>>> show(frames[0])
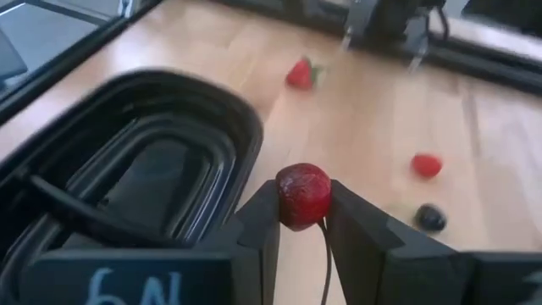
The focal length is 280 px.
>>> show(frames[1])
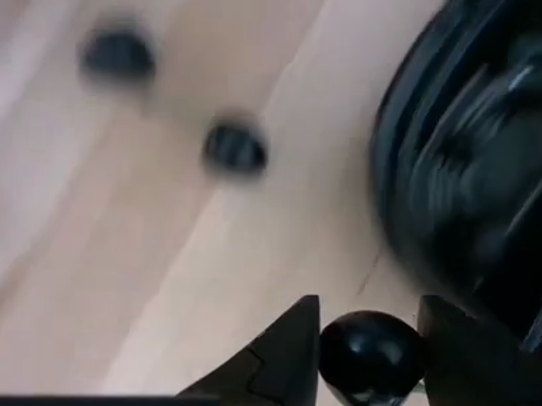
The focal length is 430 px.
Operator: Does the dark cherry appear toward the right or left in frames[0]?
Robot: right
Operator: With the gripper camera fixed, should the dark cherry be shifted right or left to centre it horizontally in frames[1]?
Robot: left
